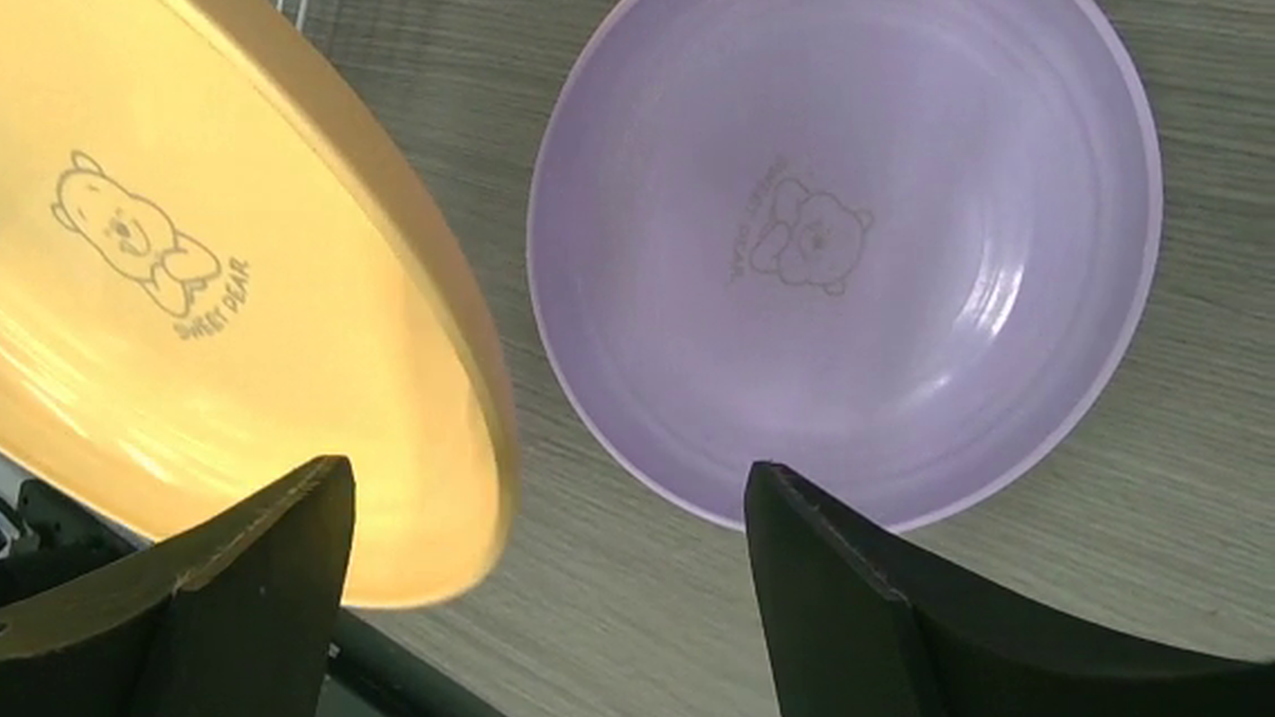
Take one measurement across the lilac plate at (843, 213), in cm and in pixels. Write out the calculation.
Physical size ≈ 19.6 cm
Edges: (529, 212), (1159, 212)
Size in pixels = 1159 − 529 = 630 px
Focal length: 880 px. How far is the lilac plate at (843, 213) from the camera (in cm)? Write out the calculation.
Distance from the camera = focal length × physical size / size in pixels = 880 × 19.6 / 630 = 27.4 cm
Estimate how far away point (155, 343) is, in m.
0.215
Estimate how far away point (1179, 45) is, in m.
0.260
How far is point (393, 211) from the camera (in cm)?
12.2
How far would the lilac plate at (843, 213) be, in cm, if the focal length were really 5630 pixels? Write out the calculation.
Distance from the camera = focal length × physical size / size in pixels = 5630 × 19.6 / 630 = 175.2 cm
